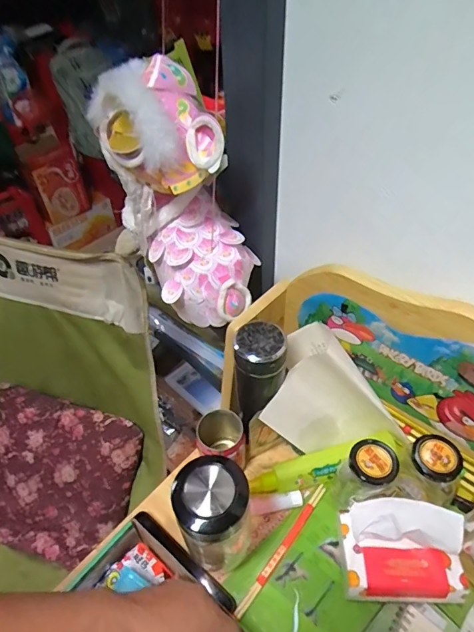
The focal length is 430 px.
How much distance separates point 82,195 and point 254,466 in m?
1.860

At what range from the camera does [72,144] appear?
6.378 ft

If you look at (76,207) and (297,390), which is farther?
(76,207)

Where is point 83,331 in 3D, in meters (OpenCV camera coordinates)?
(-0.308, 0.031, 0.862)

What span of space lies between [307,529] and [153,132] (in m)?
0.507

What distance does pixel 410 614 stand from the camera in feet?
1.558

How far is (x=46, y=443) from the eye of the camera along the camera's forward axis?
98.3 centimetres

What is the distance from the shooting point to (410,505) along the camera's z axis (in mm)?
486

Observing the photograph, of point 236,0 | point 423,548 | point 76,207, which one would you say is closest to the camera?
point 236,0

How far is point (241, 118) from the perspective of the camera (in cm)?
48.4

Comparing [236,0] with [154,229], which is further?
[154,229]

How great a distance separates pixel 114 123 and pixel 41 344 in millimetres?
626

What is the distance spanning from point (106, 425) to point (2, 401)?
279mm

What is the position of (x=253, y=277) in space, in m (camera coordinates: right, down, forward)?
(0.022, -0.053, 0.587)

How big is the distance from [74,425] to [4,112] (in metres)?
1.536

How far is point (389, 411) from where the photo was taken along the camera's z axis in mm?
569

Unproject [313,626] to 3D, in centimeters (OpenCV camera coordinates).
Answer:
(8.6, 34.9, 48.2)

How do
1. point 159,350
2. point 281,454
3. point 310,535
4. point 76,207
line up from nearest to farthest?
point 310,535 < point 281,454 < point 159,350 < point 76,207

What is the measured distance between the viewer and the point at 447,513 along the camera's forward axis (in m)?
0.480

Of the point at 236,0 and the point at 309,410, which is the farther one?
the point at 309,410

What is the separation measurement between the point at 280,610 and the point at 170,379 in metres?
0.887

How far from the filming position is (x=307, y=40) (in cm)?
42.6

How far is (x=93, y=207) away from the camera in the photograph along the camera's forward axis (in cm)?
224.1
